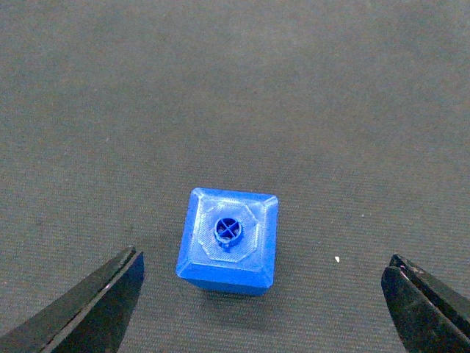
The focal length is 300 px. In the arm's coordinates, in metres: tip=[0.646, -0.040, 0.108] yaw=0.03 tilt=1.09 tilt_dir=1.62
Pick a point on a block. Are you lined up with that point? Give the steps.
Block: at (229, 241)
Going straight down, the gripper lands at: (264, 277)
Error right in the image ≈ -0.015 m
Error up in the image ≈ 0.014 m
Image right, in the arm's axes = (cos(yaw), sin(yaw)) = (cos(0.03), sin(0.03)) = (1.000, 0.030)
Image up, in the arm's axes = (-sin(yaw), cos(yaw)) = (-0.030, 1.000)
Move = error right * image right + error up * image up = -0.015 * (1.000, 0.030) + 0.014 * (-0.030, 1.000) = (-0.015, 0.014) m
New position = tip + move = (0.646, -0.040) + (-0.015, 0.014) = (0.631, -0.026) m
Length of the move = sqrt((-0.015)^2 + 0.014^2) = 0.021 m
Lined up (within 0.02 m)? 0.021 >= 0.02, so no
